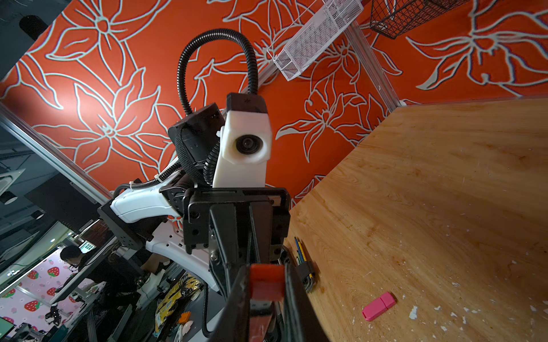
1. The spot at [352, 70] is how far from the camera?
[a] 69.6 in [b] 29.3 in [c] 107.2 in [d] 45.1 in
[b] 29.3 in
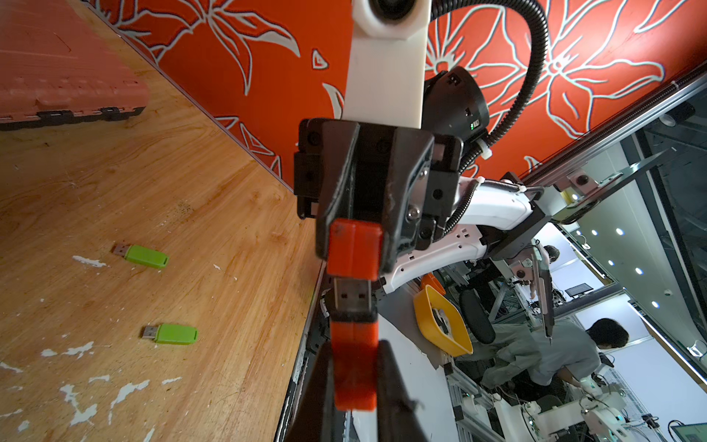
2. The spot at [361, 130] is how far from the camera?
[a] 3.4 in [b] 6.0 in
[b] 6.0 in
